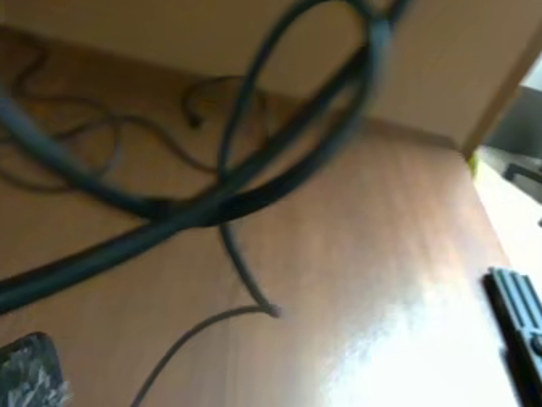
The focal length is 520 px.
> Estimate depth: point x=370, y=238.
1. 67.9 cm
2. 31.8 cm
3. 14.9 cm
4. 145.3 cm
1
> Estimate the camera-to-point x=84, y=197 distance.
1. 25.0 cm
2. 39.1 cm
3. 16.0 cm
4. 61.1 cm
4
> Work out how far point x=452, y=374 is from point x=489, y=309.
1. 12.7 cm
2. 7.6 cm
1
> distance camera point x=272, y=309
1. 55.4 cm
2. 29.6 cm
1
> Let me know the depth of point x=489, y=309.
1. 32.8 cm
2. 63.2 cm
2
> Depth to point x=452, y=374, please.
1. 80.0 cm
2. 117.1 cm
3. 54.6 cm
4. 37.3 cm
3
